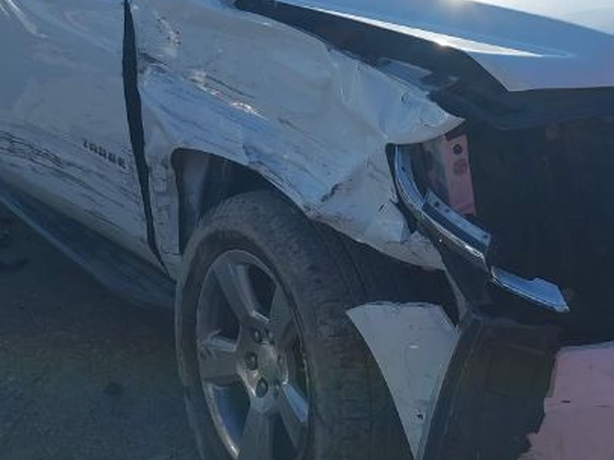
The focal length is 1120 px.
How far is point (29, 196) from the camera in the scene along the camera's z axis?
15.1ft

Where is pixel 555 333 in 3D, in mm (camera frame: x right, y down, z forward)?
(466, 194, 2083)

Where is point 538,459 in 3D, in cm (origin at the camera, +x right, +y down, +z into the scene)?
(44, 44, 214)

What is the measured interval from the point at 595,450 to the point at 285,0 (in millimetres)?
1208

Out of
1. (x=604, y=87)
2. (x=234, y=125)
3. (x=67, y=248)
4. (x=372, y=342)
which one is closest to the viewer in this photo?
(x=604, y=87)

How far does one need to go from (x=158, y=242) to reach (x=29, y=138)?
985 mm

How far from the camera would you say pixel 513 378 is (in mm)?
2102

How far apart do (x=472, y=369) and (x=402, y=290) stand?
387 mm

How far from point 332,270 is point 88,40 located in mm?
1327

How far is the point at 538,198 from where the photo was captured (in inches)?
84.7

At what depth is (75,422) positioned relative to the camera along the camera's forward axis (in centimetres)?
369

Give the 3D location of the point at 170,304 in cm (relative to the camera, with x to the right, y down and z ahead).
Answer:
(-41, 22, 347)

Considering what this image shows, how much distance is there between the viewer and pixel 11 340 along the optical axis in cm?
430

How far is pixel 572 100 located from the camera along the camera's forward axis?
2.08 meters

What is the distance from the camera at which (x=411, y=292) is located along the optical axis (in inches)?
96.7

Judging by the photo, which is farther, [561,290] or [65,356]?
[65,356]

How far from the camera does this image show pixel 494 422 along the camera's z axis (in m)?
2.12

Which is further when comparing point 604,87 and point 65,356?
point 65,356

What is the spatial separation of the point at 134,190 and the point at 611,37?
5.95 ft

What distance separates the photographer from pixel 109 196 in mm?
3635

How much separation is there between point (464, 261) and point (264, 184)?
0.89 metres

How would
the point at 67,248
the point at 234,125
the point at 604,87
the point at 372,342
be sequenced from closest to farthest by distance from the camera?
1. the point at 604,87
2. the point at 372,342
3. the point at 234,125
4. the point at 67,248

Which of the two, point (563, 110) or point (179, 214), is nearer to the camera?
point (563, 110)
